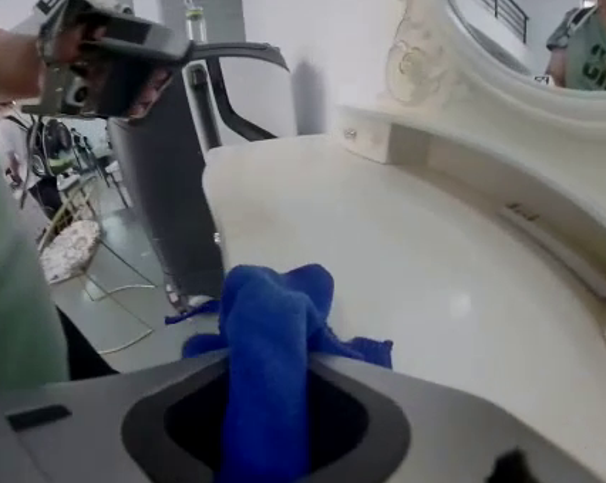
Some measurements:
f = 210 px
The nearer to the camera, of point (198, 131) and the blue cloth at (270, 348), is the blue cloth at (270, 348).
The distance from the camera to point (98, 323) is 87.0 cm.
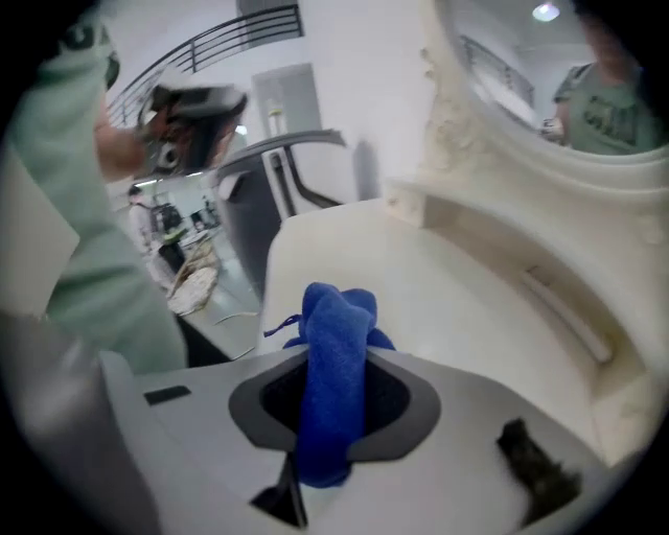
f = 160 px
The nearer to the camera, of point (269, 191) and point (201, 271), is point (269, 191).
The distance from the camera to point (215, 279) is 84.4 cm.
